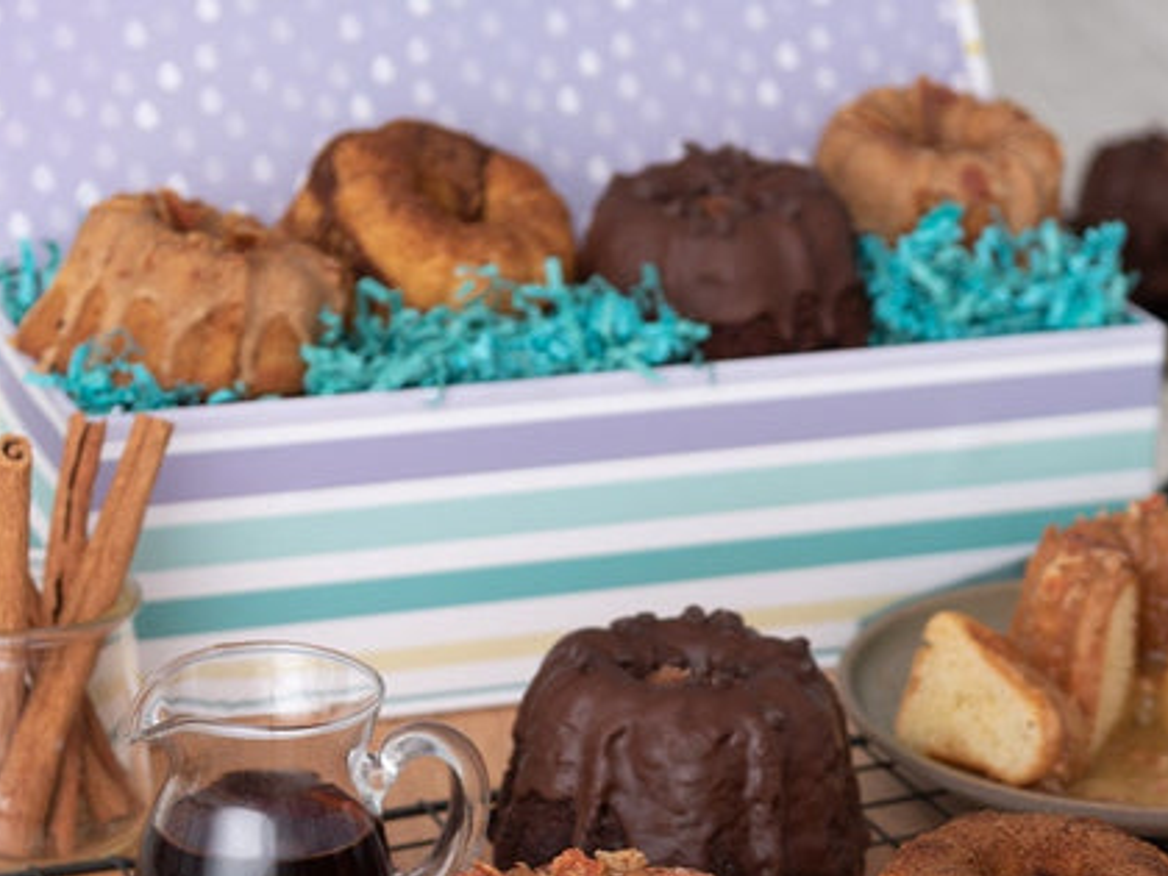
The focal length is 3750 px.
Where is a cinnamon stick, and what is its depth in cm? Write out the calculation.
Pixel: (73, 666)
Opposite edges: (1, 849), (157, 421)
Span in the image = √((157 − 1)² + (849 − 421)²) = 456 px
Actual span ≈ 12.1 cm
Depth = focal length × actual span ÷ span in the image = 3750 × 12.1 ÷ 456 = 99.5 cm
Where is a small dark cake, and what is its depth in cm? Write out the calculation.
Pixel: (691, 763)
Opposite edges: (521, 704), (866, 827)
Span in the image = √((866 − 521)² + (827 − 704)²) = 366 px
Actual span ≈ 9.1 cm
Depth = focal length × actual span ÷ span in the image = 3750 × 9.1 ÷ 366 = 93.2 cm
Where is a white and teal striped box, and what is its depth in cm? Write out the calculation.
Pixel: (621, 496)
Opposite edges: (45, 496), (1147, 446)
Span in the image = √((1147 − 45)² + (496 − 446)²) = 1103 px
Actual span ≈ 32.4 cm
Depth = focal length × actual span ÷ span in the image = 3750 × 32.4 ÷ 1103 = 110.2 cm
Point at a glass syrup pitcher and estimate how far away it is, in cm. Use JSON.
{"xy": [285, 816], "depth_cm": 89.3}
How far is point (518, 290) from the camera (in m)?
1.106
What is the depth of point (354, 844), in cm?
89.9
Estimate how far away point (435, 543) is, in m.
1.087
